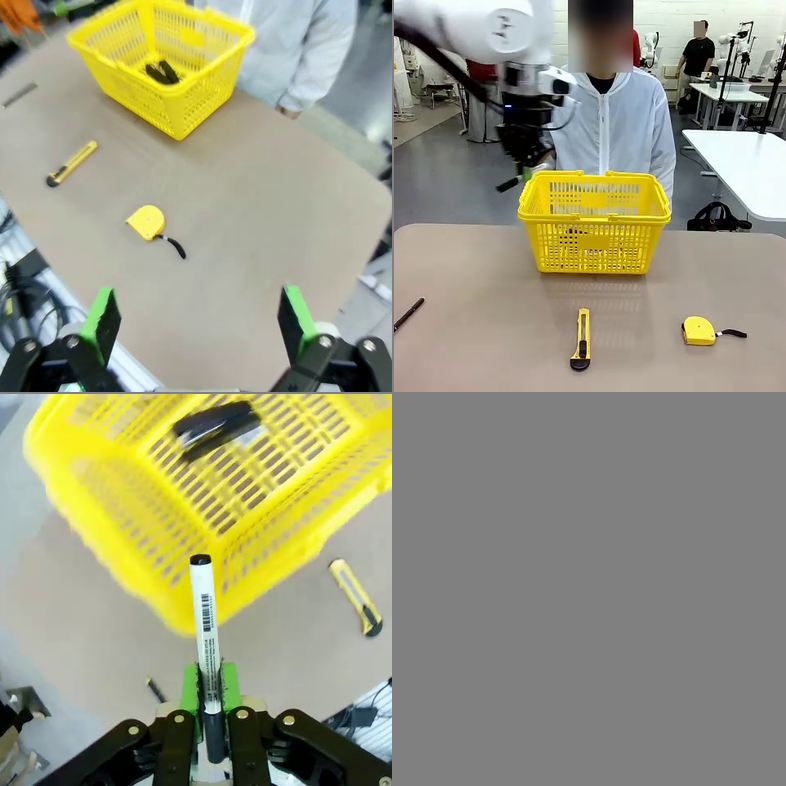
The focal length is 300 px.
### Depth of the surface at (64, 646) from the viewer (cm)? Answer in JSON.
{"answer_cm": 52.9}

### Can you tell how far the marker seen at (204, 624) is from the camera (cm)? Answer in JSON.
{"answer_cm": 12.7}

### Camera-to-surface at (310, 499) range (cm)? Answer in JSON.
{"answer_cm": 27.5}

### Estimate how far from the lens the surface at (0, 745) is. Answer in cm. Answer in JSON.
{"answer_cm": 153.1}

### please estimate depth for the surface at (376, 763)
Answer in cm. Answer in JSON.
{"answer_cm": 6.8}

